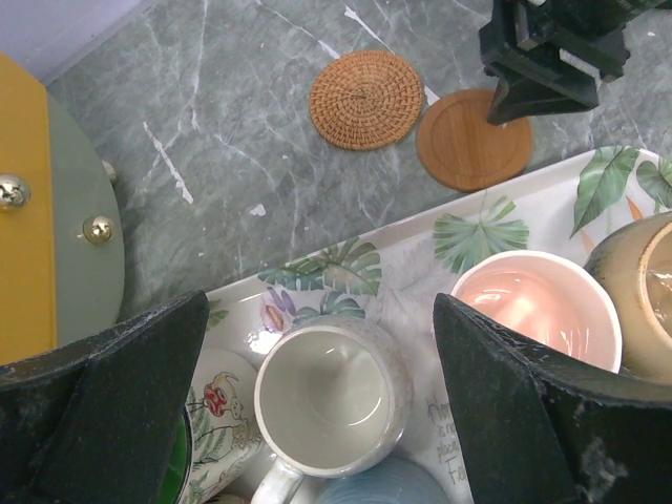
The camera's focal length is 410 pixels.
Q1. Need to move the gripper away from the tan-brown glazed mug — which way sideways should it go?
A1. left

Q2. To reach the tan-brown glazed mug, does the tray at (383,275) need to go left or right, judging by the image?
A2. right

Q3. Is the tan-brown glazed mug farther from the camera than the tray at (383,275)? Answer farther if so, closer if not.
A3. closer

